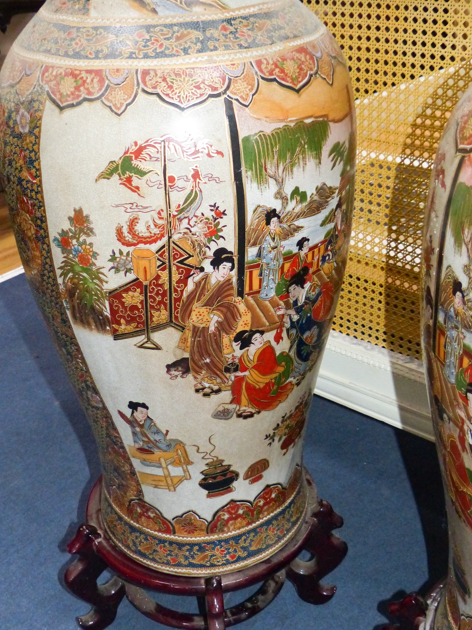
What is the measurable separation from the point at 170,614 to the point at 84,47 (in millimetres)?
969

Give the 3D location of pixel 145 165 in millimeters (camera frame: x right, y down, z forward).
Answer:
(-109, -178, 894)

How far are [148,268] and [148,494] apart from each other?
1.50 ft

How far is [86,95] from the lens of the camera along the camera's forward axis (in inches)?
35.7

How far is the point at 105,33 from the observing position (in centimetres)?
93

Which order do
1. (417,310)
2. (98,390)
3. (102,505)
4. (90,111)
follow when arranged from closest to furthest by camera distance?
1. (90,111)
2. (98,390)
3. (102,505)
4. (417,310)

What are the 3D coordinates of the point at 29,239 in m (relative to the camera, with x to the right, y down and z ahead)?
(-0.29, -0.11, 1.05)

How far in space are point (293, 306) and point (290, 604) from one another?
0.67 m

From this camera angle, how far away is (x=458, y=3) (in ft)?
4.38

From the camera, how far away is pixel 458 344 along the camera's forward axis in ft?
2.80

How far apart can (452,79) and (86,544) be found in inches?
42.2

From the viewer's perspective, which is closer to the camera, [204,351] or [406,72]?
[204,351]

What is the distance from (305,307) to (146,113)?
0.36 metres

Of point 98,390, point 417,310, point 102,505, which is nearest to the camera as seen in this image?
point 98,390

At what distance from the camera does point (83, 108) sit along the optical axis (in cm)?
91

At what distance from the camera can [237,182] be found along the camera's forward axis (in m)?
0.91

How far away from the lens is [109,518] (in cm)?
137

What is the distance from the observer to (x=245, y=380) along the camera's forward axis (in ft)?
3.55

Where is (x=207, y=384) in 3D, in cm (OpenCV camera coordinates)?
(-4, 10, 106)

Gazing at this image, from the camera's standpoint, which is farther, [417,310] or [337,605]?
[417,310]

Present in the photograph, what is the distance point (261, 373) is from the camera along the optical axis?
3.59 feet

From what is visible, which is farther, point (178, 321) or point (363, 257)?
point (363, 257)

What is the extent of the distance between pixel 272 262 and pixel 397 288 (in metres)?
0.75
